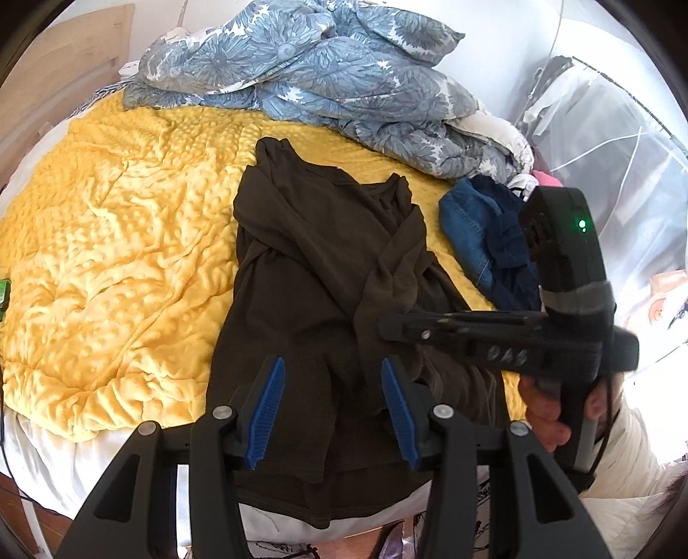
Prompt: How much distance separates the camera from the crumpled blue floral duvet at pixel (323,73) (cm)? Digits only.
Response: 34.7

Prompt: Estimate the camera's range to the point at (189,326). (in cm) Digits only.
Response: 22.4

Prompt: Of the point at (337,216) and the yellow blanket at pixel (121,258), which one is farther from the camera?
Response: point at (337,216)

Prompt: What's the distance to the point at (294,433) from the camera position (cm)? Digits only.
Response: 18.8

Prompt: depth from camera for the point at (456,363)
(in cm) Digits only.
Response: 29.7

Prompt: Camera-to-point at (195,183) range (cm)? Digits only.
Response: 30.7

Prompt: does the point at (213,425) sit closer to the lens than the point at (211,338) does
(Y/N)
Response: Y

